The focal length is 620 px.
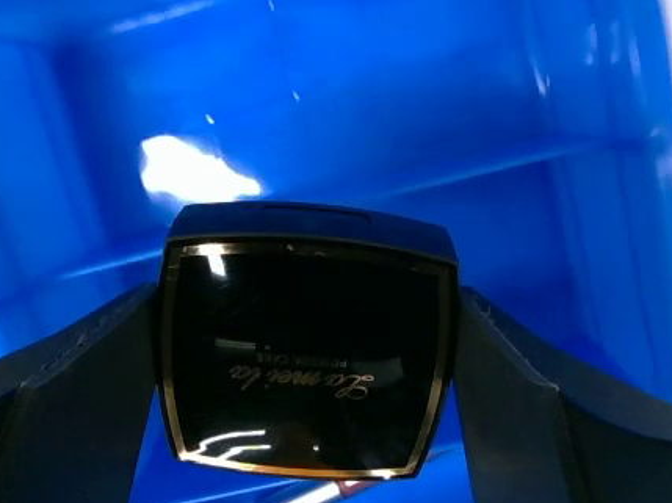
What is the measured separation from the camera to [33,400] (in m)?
0.084

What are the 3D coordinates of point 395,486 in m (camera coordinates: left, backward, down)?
(-0.025, -0.266, 0.100)

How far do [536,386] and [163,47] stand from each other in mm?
195

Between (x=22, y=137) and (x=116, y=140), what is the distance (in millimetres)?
44

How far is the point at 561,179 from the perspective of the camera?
0.756ft

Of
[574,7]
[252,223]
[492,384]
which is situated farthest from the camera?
[574,7]

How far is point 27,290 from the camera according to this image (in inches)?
7.17

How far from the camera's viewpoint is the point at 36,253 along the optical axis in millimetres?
191

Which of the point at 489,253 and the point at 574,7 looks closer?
the point at 574,7

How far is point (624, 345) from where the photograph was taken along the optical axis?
21.0 centimetres

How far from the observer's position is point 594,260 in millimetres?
220

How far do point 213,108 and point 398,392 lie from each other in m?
0.147

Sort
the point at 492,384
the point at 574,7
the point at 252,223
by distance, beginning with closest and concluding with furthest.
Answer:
the point at 492,384 → the point at 252,223 → the point at 574,7

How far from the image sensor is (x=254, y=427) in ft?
0.441

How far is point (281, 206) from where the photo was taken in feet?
0.447

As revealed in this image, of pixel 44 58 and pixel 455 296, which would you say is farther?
pixel 44 58

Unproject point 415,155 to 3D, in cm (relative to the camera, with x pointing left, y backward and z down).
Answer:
(-3.1, -23.5, -3.7)

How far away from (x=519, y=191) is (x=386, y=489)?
13.7 centimetres

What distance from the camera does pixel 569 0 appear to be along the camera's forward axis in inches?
7.04

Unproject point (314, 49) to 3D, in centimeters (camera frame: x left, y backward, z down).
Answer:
(0.8, -22.8, -7.6)

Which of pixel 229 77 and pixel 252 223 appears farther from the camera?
pixel 229 77

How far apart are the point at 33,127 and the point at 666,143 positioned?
0.634ft

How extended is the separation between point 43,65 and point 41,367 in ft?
0.532
